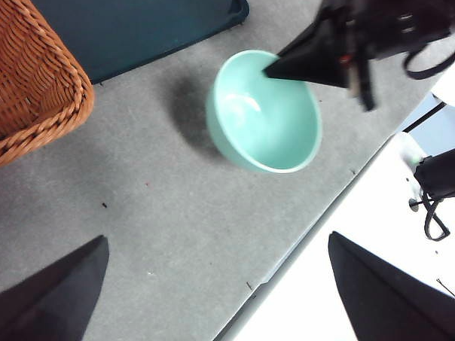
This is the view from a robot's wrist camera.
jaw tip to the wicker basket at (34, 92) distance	24.5 cm
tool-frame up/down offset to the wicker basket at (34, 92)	up by 2.4 cm
